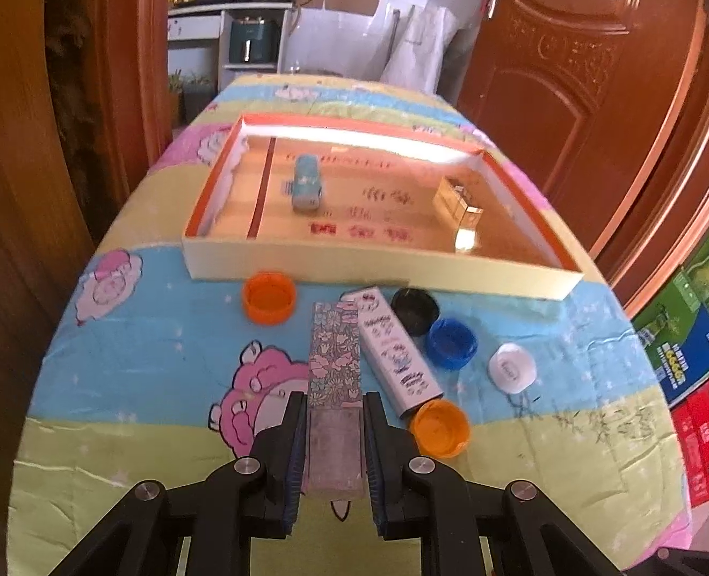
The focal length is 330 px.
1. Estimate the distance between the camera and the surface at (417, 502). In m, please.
0.068 m
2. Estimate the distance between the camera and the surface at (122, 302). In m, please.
0.168 m
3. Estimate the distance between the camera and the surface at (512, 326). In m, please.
0.217 m
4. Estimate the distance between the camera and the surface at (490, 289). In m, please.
0.230 m
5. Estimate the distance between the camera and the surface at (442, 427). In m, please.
0.151 m
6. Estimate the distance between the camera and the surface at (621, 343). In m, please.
0.237 m
